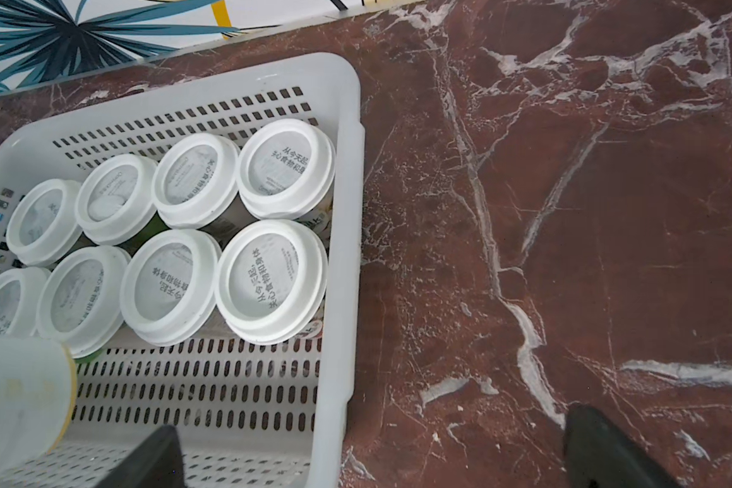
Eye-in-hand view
1. If I poke the basket seen at column 256, row 403 on its right side, will it slide toward the centre of the photo? Format: JSON
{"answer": "no"}
2. Swiping the yogurt cup seen at column 285, row 164 away from the gripper: right or left, from the camera's view? Format: JSON
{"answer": "left"}
